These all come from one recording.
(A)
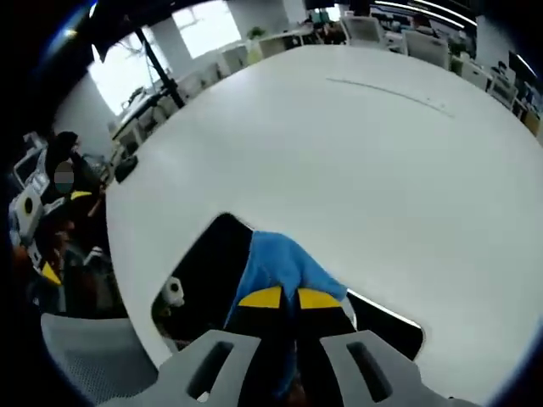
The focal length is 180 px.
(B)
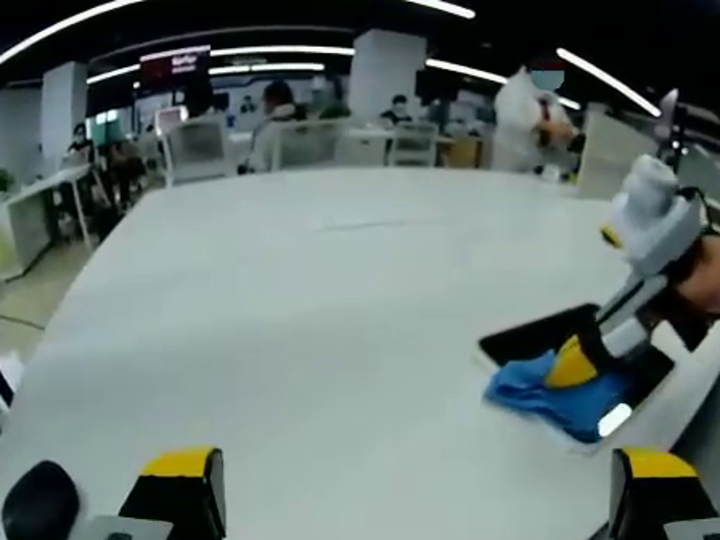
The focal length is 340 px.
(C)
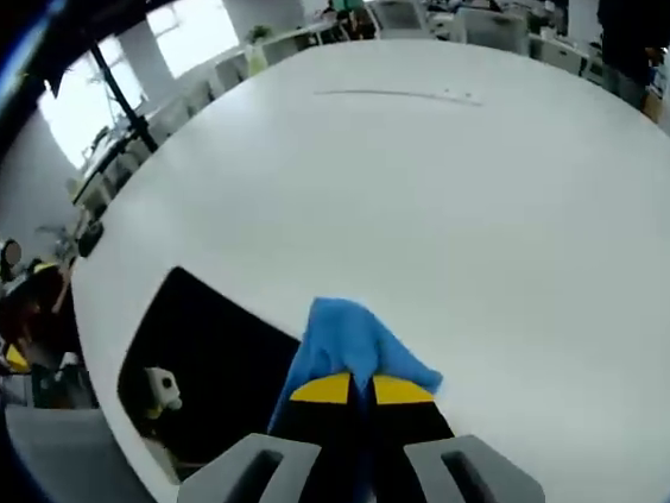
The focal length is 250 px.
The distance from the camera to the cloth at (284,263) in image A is 11.7 centimeters.
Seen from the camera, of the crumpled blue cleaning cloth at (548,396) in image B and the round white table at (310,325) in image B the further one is the round white table.
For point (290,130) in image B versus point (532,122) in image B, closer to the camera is point (532,122) in image B.
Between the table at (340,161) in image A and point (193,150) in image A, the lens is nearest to the table at (340,161) in image A.
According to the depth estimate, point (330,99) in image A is 27.2 centimeters from the camera.
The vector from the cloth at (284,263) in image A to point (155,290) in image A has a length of 16.7 centimeters.
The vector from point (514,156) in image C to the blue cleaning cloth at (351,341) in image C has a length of 24.6 centimeters.
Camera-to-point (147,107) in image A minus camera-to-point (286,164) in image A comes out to 30.6 centimeters.
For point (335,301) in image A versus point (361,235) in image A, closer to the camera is point (335,301) in image A.
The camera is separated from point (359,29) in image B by 371.7 centimeters.
